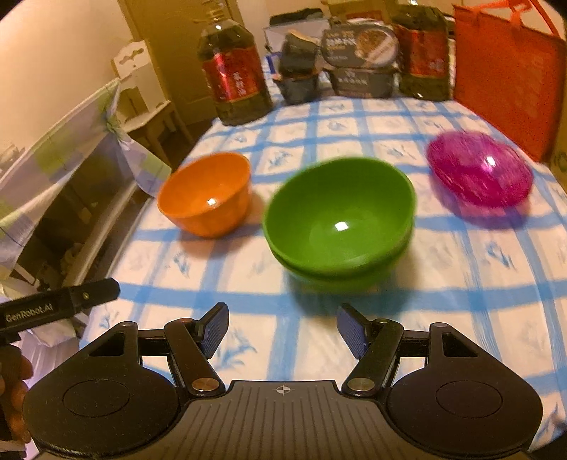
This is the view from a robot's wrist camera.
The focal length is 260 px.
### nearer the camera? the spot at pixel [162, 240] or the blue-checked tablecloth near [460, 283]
the blue-checked tablecloth near [460, 283]

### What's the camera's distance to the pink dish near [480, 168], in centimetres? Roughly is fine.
It's roughly 33 cm from the lens.

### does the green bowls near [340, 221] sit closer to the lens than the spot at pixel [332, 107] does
yes

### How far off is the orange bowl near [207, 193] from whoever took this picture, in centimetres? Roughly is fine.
43 cm.

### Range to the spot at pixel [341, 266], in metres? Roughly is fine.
Looks like 0.20 m.

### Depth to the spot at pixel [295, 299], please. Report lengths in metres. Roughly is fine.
0.30 m from the camera.

